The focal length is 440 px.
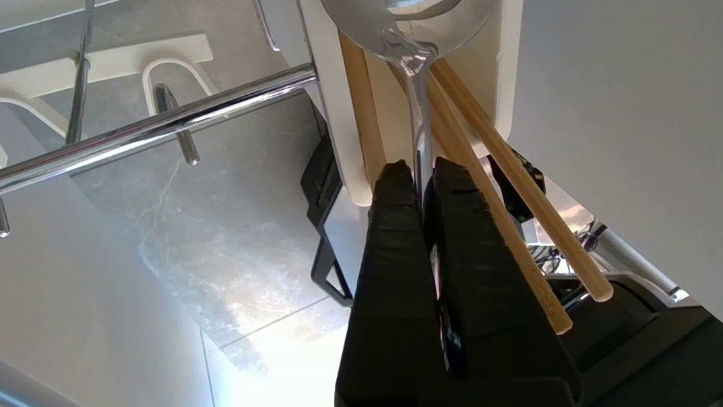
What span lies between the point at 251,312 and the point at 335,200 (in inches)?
23.18

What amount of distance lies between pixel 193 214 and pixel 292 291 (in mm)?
376

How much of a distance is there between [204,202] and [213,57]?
0.959 feet

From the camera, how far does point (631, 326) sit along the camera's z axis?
44.3 cm

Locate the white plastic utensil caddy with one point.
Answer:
(329, 82)

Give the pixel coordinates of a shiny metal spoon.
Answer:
(416, 115)

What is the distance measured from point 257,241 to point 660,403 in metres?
0.797

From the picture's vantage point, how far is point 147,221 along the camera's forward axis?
826 mm

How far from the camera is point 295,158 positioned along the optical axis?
88.7cm

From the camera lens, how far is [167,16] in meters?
0.627

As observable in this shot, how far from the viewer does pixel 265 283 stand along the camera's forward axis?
42.59 inches

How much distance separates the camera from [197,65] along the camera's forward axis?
676mm

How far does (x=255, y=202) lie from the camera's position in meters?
0.916

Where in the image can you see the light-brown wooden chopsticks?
(507, 162)

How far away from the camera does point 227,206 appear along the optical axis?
0.890 meters

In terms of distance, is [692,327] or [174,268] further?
[174,268]

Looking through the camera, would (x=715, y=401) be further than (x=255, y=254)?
No

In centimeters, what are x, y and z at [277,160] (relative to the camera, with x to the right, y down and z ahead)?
(-16.5, -8.6, 87.3)

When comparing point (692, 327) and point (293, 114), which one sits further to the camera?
point (293, 114)

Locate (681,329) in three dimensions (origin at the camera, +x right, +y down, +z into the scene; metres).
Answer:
(0.310, 0.122, 0.404)
